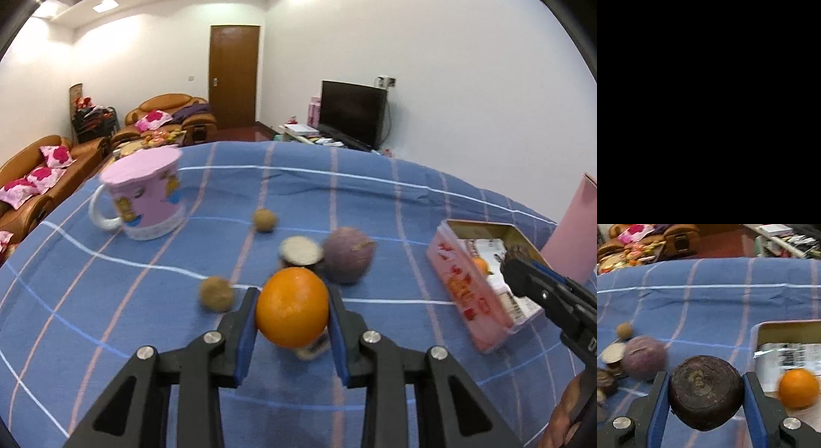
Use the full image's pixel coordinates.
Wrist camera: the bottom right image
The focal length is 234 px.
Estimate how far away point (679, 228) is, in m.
3.098
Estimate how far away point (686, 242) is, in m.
3.183
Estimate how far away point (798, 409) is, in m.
0.180
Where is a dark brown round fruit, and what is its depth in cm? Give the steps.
Position in the image: (706, 393)
Endpoints: (678, 418), (731, 365)
Apparent size = sqrt((731 - 678)^2 + (418 - 365)^2) = 75 px
Physical size: about 3.7 cm
Depth = focal length * physical size / apparent size = 234 * 3.7 / 75 = 11.5 cm
